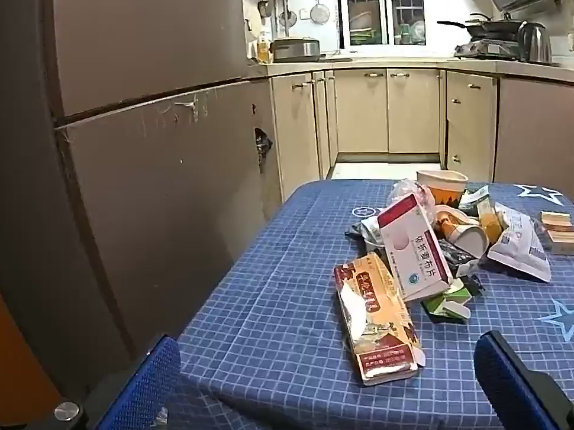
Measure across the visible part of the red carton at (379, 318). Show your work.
Real span ≈ 6.7 cm
Endpoints: (345, 331), (407, 309)
Span in the image = sqrt((407 - 345)^2 + (331 - 309)^2) = 66 px
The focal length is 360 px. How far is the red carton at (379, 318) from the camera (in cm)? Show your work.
Depth = focal length * real span / span in the image = 360 * 6.7 / 66 = 36.5 cm
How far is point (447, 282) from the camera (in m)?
0.362
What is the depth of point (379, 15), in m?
2.791
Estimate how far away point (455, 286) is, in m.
0.389
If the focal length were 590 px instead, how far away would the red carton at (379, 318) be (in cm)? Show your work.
Depth = focal length * real span / span in the image = 590 * 6.7 / 66 = 59.9 cm
